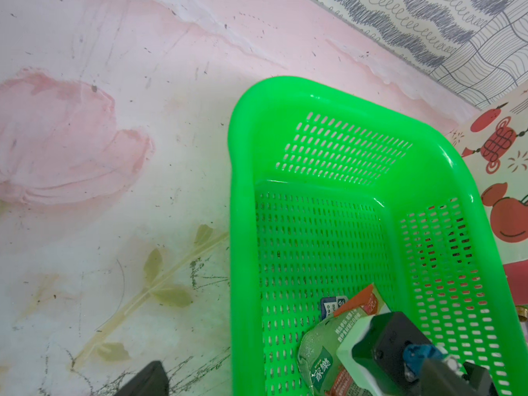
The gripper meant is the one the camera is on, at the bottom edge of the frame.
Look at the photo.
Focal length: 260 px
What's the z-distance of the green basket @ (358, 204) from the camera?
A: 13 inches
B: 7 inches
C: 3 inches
A
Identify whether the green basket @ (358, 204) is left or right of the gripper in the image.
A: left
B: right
B
